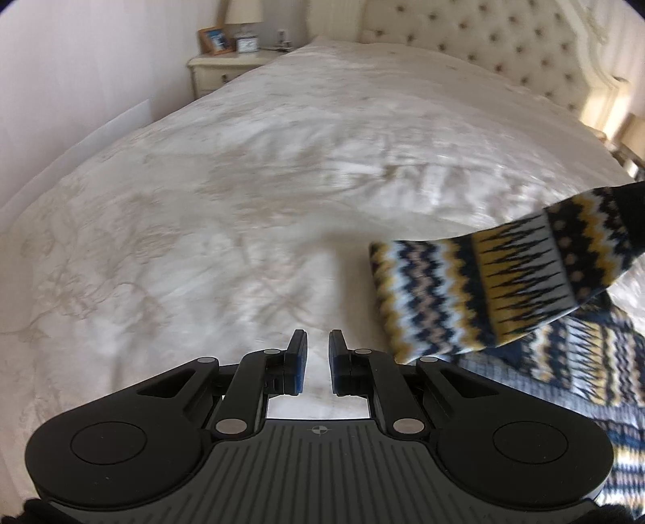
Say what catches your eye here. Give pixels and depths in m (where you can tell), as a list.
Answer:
- sock [483,282]
- nightstand [217,68]: 1.185 m
- bed [250,210]: 0.353 m

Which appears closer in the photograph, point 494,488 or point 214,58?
point 494,488

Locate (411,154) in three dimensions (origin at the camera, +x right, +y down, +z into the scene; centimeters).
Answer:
(16.9, -21.1, 50.1)

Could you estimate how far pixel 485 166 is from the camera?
0.528m

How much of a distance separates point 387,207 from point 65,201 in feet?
1.454

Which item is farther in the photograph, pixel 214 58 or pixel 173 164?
pixel 214 58

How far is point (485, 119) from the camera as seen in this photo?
748 mm

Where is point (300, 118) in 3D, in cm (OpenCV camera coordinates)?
(-3.6, -30.0, 53.8)

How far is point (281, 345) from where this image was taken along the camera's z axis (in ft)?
0.828

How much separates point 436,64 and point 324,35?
0.626 metres

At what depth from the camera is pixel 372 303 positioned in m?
0.288

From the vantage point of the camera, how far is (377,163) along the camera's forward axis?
0.457 meters

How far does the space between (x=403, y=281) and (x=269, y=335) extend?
0.442 feet

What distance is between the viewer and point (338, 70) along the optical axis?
0.834 meters

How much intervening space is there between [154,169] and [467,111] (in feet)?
2.881

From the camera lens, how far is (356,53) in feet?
3.297

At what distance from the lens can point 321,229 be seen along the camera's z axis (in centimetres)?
34.6
